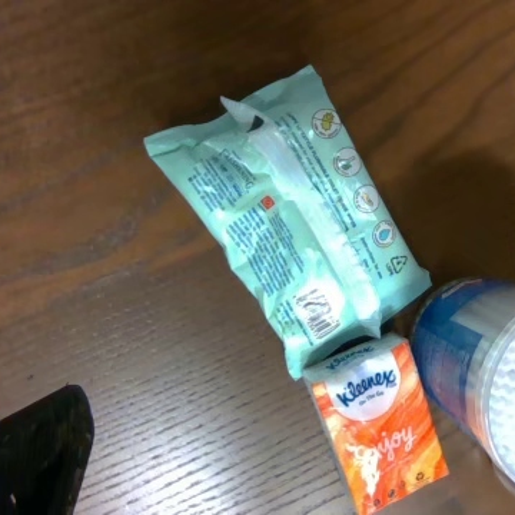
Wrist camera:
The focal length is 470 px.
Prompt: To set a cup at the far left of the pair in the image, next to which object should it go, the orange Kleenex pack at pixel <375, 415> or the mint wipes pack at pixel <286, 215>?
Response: the mint wipes pack

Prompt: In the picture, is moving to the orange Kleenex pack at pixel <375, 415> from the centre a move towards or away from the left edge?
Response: away from

